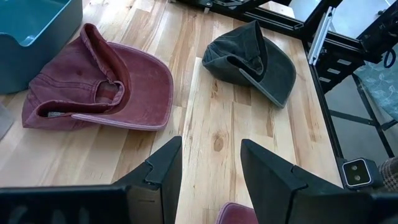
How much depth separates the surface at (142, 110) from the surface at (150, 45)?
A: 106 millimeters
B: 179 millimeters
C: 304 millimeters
A

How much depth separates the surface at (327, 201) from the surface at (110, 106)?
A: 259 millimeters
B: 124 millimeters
A

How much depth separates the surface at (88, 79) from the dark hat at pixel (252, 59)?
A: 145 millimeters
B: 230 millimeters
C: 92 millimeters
A

